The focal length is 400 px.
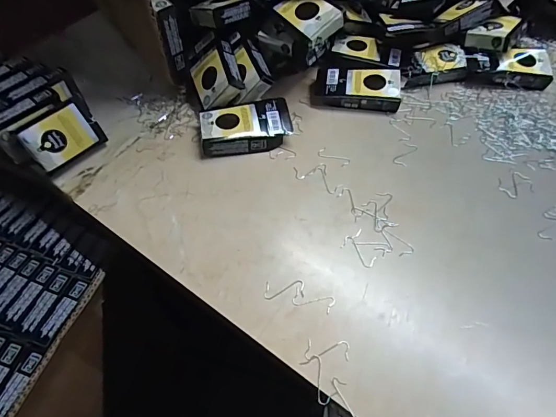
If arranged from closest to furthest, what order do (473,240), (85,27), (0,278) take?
1. (473,240)
2. (0,278)
3. (85,27)

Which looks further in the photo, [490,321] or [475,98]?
[475,98]

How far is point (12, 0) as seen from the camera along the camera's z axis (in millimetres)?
622

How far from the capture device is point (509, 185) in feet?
1.351

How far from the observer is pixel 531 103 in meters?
0.478

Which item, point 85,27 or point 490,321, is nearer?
point 490,321

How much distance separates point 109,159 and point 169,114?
0.089 metres

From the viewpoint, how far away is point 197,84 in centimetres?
47.0

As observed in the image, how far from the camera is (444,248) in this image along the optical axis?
1.208 ft

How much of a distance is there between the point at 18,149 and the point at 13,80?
0.077 m

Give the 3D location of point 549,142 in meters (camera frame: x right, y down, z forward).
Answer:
(0.298, -0.072, 0.440)

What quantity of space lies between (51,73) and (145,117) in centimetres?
10.5

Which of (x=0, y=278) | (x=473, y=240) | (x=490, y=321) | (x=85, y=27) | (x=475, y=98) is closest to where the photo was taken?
(x=490, y=321)

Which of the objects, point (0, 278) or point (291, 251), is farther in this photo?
point (0, 278)

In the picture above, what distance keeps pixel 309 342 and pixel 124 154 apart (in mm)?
286

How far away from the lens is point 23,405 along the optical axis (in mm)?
353

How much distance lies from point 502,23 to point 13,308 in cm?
63.6

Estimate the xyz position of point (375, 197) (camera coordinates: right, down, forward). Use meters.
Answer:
(0.099, -0.011, 0.406)

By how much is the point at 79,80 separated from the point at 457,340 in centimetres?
50.4

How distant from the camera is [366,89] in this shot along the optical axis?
0.469 meters

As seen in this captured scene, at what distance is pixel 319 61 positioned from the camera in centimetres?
51.2

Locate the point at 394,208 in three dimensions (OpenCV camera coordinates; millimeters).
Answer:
(116, 0, 398)

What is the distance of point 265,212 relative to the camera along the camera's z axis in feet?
1.308
